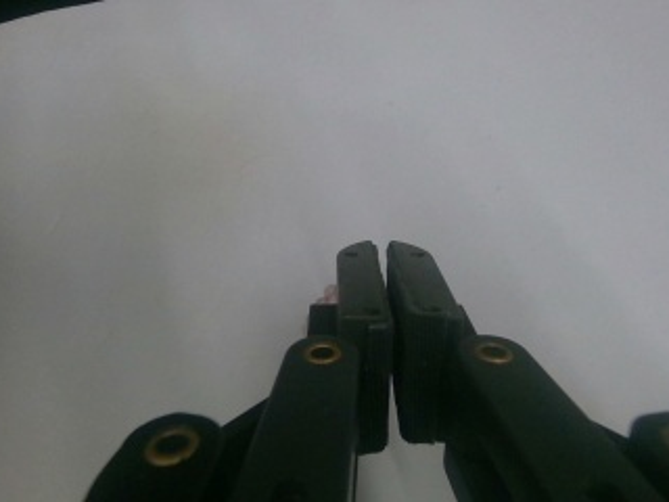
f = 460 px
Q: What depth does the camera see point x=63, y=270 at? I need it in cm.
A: Approx. 13.7 cm
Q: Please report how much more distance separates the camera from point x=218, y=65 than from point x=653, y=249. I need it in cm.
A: Approx. 5.1 cm
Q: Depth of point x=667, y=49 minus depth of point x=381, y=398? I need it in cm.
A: Approx. 11.6 cm
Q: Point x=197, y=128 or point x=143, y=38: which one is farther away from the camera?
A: Point x=143, y=38
